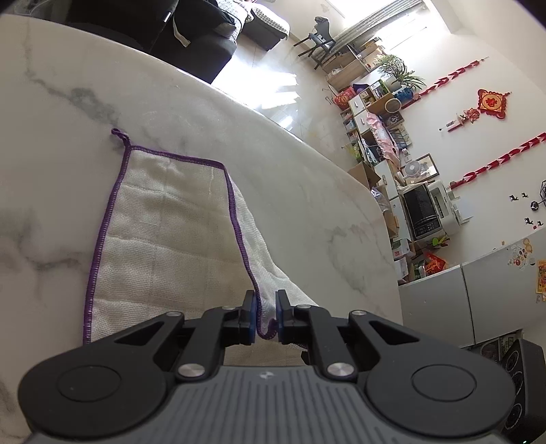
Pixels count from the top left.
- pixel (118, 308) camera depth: 15 centimeters
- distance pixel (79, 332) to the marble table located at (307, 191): 33 centimeters
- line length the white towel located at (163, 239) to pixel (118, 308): 7 centimeters
